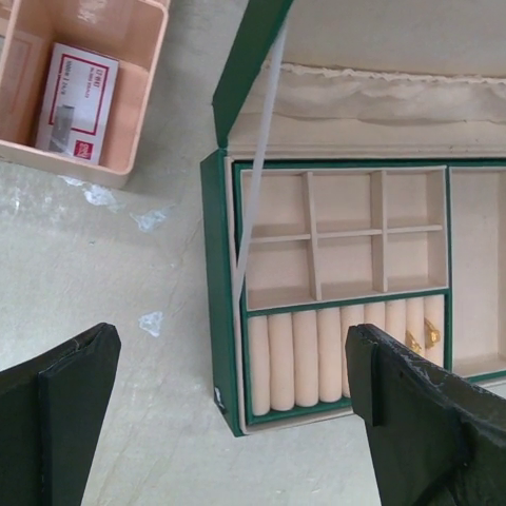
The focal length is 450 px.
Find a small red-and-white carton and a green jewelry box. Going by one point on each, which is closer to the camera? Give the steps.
Small red-and-white carton: at (82, 73), depth ≈ 26.7 cm
Green jewelry box: at (387, 245), depth ≈ 30.9 cm
Comparison: 26.7 < 30.9
Closer to the camera: small red-and-white carton
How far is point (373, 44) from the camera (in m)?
0.206
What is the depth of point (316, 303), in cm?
28.0
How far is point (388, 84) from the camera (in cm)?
23.7
